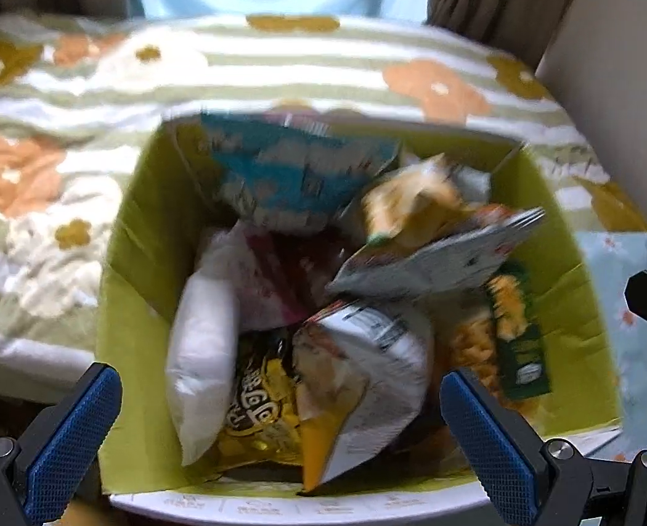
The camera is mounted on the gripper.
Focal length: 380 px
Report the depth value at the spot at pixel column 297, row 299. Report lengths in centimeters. That's 26.4 centimeters.
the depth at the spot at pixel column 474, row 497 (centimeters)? I'd estimate 15.3 centimeters.
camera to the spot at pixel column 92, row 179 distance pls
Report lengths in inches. About 23.0 inches from the camera.
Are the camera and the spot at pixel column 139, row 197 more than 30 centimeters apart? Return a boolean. False
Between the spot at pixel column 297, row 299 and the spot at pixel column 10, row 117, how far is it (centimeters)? 80.3 centimeters or so.
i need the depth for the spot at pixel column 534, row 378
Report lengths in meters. 0.217 meters or so.
